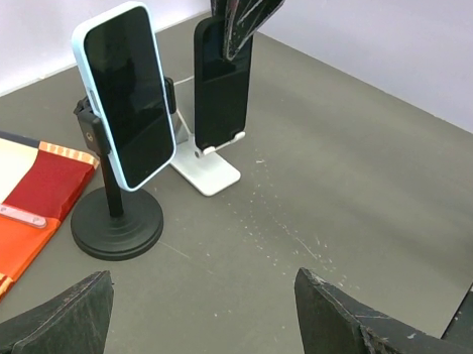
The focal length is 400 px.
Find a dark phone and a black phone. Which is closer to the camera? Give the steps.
Dark phone: pixel (119, 46), depth: about 30.1 cm
Black phone: pixel (222, 80), depth: about 43.2 cm
Compare the depths: 30.1 < 43.2
Closer: dark phone
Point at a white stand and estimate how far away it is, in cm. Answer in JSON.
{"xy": [205, 168], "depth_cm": 55.5}
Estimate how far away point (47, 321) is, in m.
0.094
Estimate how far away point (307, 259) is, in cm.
47.6
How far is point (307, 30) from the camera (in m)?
0.809
